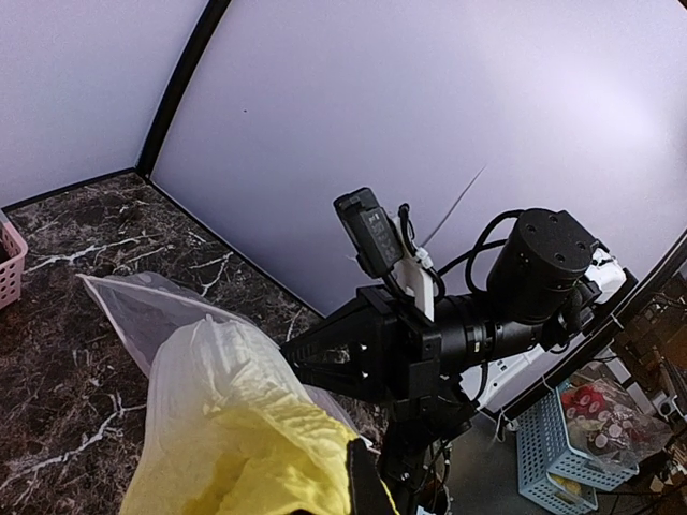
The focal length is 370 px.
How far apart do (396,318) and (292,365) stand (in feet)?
0.248

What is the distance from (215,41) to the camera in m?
0.635

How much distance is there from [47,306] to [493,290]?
50.6 centimetres

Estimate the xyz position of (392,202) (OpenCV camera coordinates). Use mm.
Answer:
(105, -102, 659)

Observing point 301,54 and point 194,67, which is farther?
point 194,67

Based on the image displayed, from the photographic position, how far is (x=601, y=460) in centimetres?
46.0

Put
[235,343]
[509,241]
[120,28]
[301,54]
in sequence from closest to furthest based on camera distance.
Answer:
[235,343] → [509,241] → [120,28] → [301,54]

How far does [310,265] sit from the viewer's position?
752 mm

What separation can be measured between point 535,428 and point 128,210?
0.953 metres

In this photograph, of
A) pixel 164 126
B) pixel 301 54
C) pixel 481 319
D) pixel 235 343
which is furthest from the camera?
pixel 164 126

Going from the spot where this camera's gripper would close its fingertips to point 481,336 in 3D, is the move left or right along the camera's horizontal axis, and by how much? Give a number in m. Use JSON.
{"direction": "right", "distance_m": 0.101}

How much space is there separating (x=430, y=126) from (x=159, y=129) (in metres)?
0.568

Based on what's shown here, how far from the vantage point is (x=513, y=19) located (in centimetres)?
47.6

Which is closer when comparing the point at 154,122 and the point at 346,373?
the point at 346,373

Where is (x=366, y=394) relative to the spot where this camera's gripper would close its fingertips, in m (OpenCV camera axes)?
(0.019, 0.038, 0.147)

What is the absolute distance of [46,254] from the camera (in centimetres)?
42.9

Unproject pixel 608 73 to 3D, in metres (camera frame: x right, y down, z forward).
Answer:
(0.470, -0.318, 0.454)

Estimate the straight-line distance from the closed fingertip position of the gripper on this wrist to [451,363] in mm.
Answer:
167

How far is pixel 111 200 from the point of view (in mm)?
599

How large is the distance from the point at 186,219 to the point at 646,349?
995 mm

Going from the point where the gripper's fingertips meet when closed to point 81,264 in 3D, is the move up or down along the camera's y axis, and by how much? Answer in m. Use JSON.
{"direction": "up", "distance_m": 0.045}

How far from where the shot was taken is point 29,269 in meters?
0.392

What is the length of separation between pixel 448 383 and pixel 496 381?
2.78 inches

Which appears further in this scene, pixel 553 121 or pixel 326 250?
pixel 326 250

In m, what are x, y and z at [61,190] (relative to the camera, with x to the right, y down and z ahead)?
(-0.493, -0.123, 0.532)

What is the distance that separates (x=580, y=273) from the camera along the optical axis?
18.8cm

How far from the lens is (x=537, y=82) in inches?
19.89
